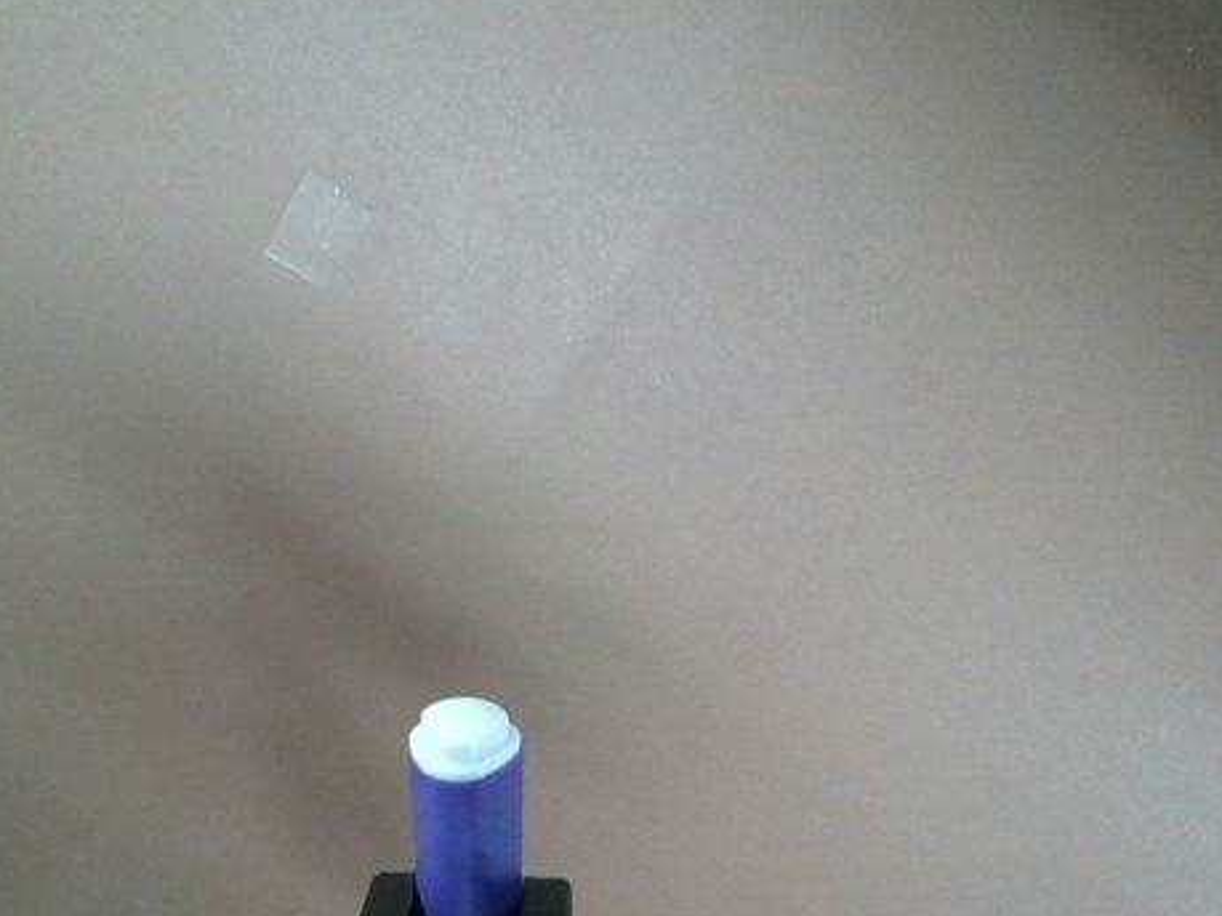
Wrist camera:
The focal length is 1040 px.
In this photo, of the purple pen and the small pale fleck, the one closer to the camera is the purple pen.
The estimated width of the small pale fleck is 2.5 centimetres.
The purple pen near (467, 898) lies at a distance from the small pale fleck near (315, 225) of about 25.4 centimetres.
